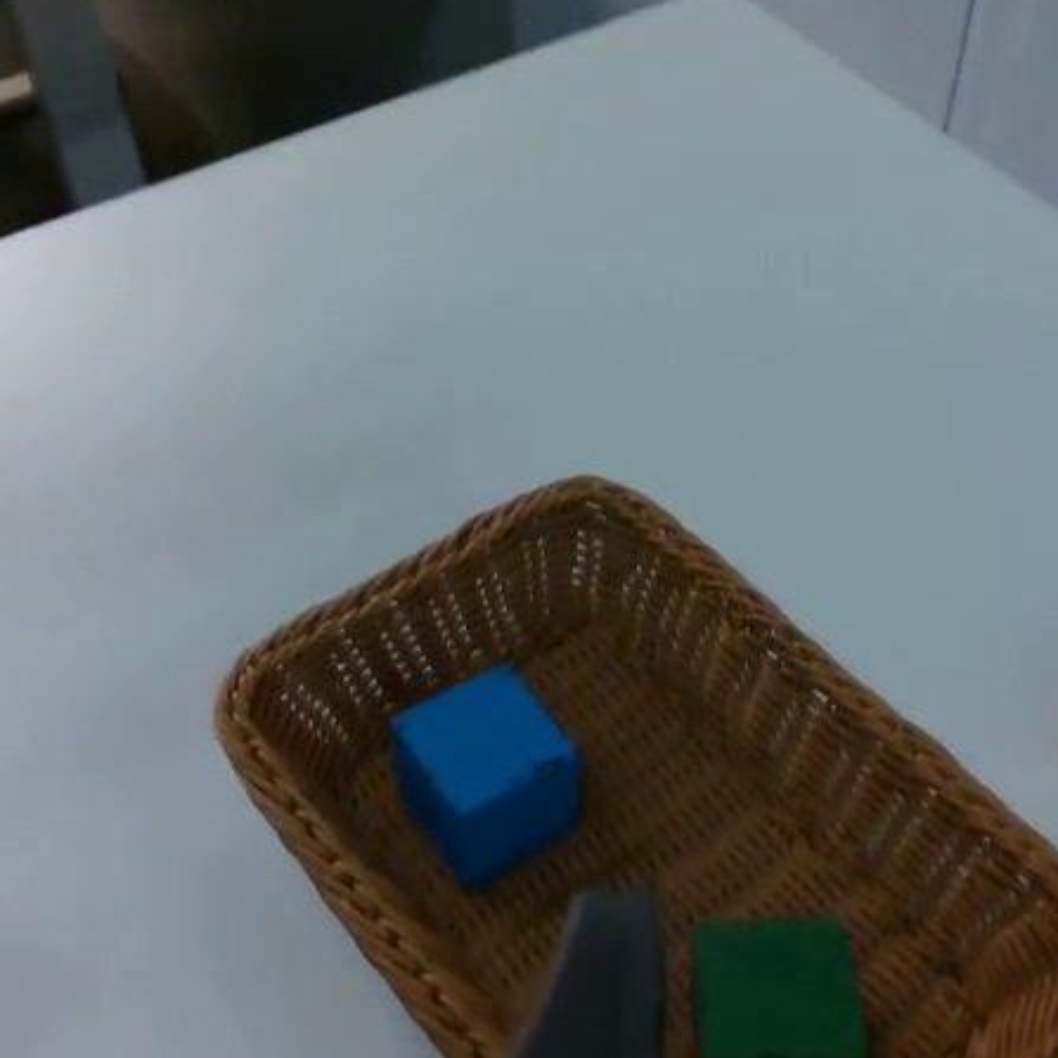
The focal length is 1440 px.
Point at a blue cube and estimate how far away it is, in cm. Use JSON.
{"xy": [486, 768], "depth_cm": 50.2}
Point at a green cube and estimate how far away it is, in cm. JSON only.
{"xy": [775, 981], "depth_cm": 44.9}
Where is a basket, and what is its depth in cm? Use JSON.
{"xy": [753, 784], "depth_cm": 55.6}
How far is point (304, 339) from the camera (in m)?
0.743
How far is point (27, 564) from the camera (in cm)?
64.6
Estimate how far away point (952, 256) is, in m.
0.781
